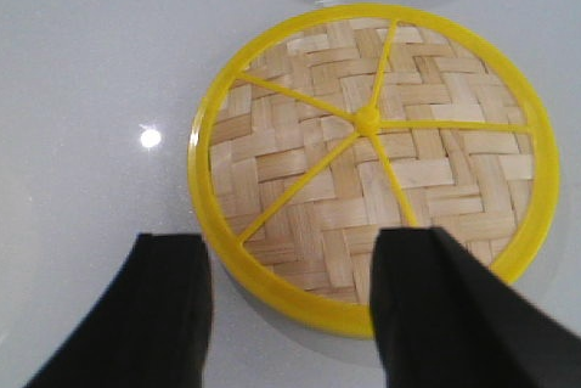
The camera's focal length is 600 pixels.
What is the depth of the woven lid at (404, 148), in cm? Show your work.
Actual size ≈ 21.8 cm
Endpoints: (203, 226), (536, 98)
Size in the image = √((536 − 203)² + (226 − 98)²) = 357 px
Depth = focal length × actual size / size in the image = 600 × 21.8 / 357 = 36.6 cm
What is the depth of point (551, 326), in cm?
7.9
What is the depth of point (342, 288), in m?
0.321
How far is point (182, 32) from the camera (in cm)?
44.8
